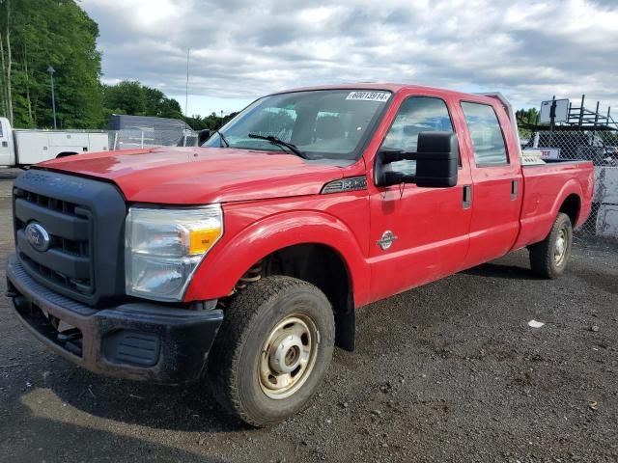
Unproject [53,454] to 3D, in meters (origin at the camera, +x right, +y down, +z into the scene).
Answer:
(-1.26, 1.11, 2.55)

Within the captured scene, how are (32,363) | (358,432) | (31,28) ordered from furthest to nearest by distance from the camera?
(31,28) → (32,363) → (358,432)

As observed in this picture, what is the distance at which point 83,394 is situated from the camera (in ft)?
10.3

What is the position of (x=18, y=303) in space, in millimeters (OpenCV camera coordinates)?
(-1724, 428, 3066)

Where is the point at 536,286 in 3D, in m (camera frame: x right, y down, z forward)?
(2.51, 0.61, 5.70)

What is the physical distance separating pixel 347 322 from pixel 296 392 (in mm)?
568

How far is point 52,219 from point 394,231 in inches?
80.5

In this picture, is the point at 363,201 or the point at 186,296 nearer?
the point at 186,296

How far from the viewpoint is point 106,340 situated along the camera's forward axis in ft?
7.94

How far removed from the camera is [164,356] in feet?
7.74

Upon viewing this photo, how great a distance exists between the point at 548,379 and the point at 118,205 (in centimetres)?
297

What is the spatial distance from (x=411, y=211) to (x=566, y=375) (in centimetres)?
156

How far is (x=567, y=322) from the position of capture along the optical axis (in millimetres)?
4641

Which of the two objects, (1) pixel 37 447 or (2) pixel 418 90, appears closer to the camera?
(1) pixel 37 447

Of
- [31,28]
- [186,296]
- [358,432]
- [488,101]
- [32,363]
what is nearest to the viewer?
[186,296]

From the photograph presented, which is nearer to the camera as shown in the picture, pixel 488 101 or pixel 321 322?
pixel 321 322

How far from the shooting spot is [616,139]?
18.3 meters

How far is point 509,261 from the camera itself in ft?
22.3

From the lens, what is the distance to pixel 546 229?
5.48m

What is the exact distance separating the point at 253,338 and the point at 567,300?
13.1 ft

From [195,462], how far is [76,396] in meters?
1.03

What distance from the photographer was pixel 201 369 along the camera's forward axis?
2.46 m

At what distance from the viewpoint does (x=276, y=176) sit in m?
2.75
